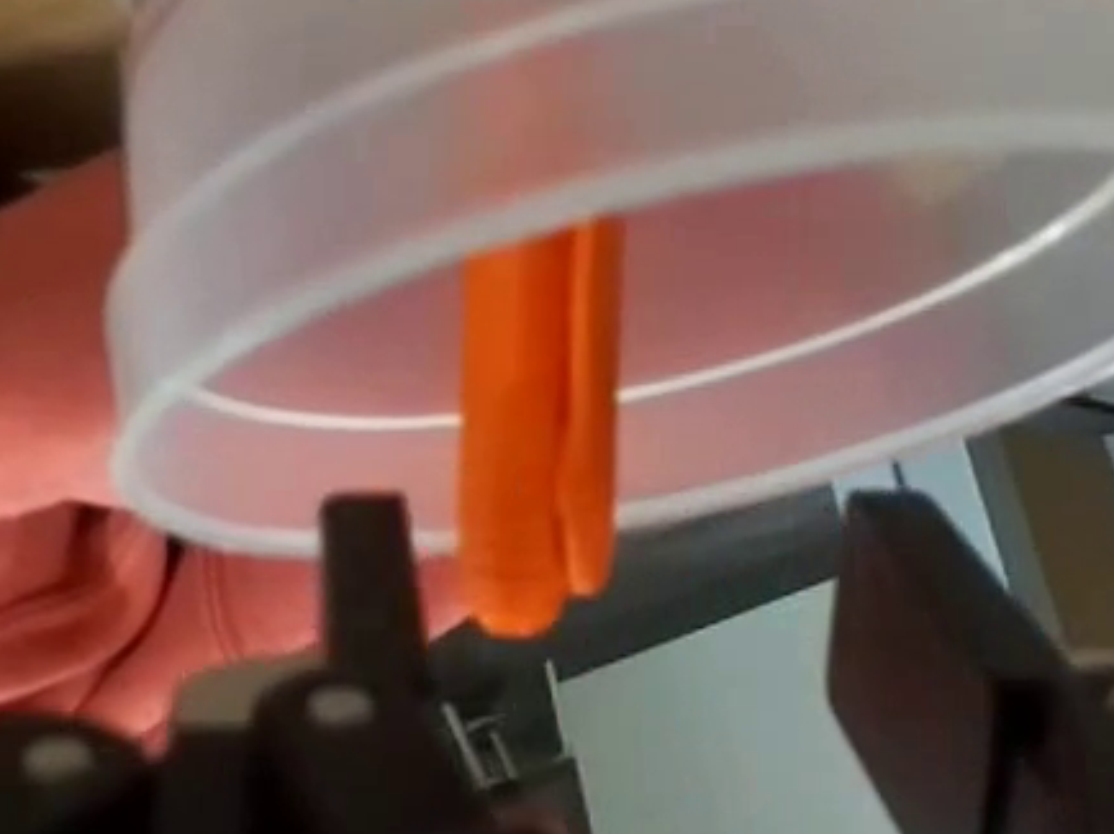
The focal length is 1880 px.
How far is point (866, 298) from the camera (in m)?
0.188
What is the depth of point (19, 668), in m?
0.396
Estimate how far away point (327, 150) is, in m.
0.128
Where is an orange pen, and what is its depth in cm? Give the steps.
Pixel: (530, 432)
Edges: (461, 427), (615, 430)
Size in pixels = sqrt((615 - 461)^2 + (430 - 427)^2) = 154 px
Real size: about 1.3 cm
Distance = focal length * real size / size in pixels = 1880 * 1.3 / 154 = 15.9 cm
